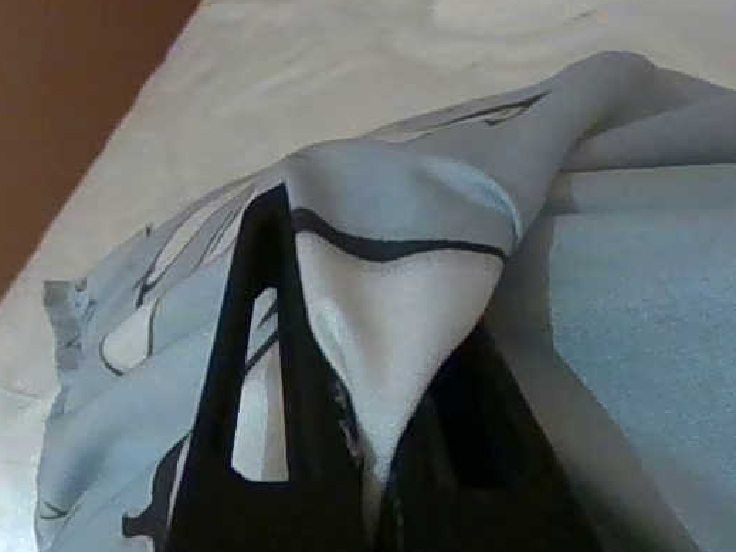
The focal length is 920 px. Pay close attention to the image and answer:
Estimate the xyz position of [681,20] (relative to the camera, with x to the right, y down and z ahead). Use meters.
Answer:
(0.250, -0.208, 0.763)

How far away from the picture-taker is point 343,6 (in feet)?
3.394

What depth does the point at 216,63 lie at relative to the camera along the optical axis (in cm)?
110.0

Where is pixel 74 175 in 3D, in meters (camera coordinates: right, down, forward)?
(-0.644, -0.219, 1.918)

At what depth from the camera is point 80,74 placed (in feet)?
6.372

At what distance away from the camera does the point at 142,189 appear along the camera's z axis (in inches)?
38.51

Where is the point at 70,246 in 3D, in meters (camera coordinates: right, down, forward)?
(-0.330, -0.033, 0.972)

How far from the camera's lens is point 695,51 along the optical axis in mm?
732

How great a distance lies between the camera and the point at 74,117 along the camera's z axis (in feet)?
6.329

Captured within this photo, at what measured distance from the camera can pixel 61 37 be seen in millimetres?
1900

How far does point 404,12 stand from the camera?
0.963m

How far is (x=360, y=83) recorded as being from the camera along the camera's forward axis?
923 mm
